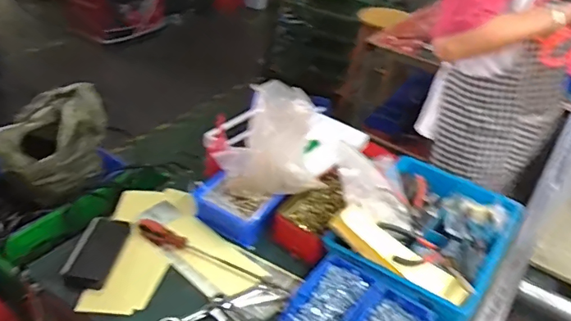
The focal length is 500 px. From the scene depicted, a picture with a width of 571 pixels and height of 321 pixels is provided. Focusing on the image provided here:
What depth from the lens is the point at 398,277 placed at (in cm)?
87.3

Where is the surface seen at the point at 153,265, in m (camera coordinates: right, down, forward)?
(-0.243, 0.195, 0.928)

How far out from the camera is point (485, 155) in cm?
126.7

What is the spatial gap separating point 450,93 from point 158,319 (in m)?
0.858

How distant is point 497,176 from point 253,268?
723 mm

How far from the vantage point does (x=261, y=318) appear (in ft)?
2.850

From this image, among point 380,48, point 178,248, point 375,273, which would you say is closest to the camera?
point 375,273

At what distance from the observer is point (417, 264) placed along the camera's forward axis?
2.987 feet

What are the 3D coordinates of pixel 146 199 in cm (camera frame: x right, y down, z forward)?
(-29.3, 8.2, 105.9)

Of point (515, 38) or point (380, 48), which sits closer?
point (515, 38)

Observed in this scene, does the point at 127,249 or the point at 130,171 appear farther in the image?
the point at 130,171

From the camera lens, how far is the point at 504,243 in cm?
100.3

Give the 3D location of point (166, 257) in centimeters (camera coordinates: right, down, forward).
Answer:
(-22.5, 18.3, 94.8)

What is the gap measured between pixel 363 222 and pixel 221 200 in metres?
0.289

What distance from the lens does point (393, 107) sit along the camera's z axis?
2.362 metres

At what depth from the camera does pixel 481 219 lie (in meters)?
1.024

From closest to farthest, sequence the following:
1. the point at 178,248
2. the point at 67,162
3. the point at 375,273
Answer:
the point at 375,273
the point at 178,248
the point at 67,162

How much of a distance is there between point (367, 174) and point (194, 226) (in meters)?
0.363

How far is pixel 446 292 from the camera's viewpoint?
0.890 m

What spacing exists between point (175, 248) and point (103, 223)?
14.9 cm

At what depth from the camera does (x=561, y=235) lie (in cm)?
115.0

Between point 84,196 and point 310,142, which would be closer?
point 310,142

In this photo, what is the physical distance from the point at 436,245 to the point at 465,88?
1.420 ft
